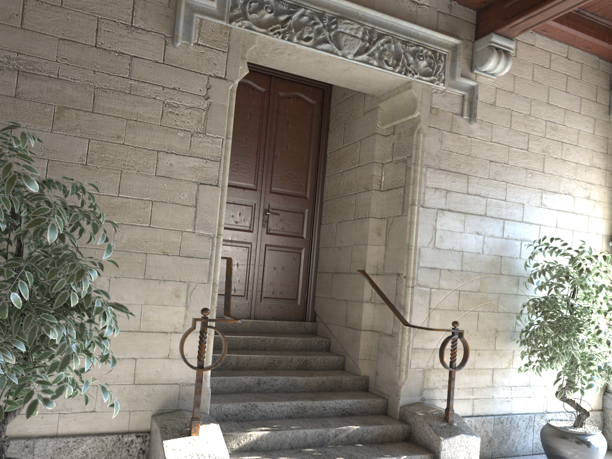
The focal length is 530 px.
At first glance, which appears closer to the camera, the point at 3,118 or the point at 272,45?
the point at 3,118

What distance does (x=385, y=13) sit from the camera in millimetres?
3373

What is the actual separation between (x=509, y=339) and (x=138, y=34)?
10.3ft

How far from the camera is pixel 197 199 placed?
2888mm

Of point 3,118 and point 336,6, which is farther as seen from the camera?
point 336,6

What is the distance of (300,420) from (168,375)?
34.7 inches

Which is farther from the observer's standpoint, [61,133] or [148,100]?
[148,100]

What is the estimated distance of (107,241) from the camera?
2.09 m

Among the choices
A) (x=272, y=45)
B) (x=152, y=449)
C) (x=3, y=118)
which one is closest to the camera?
(x=3, y=118)

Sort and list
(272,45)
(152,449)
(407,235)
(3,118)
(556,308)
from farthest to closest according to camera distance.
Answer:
(556,308), (407,235), (272,45), (152,449), (3,118)

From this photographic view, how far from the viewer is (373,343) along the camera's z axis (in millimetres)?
3788

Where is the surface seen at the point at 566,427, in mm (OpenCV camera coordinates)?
(1750, 1159, 3551)

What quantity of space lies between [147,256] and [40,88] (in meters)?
0.95

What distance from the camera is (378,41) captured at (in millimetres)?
3362

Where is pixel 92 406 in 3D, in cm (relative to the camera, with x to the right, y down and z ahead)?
(-107, 76, 265)

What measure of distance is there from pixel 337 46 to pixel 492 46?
114 centimetres

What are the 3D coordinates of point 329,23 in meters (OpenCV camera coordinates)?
(0.14, -1.41, 3.23)

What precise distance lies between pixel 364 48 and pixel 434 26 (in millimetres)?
619

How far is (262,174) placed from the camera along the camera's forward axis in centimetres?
432

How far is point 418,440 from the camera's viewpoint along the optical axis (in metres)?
3.25

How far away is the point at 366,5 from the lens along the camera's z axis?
3366 mm

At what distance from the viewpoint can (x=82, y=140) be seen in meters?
2.64

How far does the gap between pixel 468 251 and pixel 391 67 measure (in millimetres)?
1356
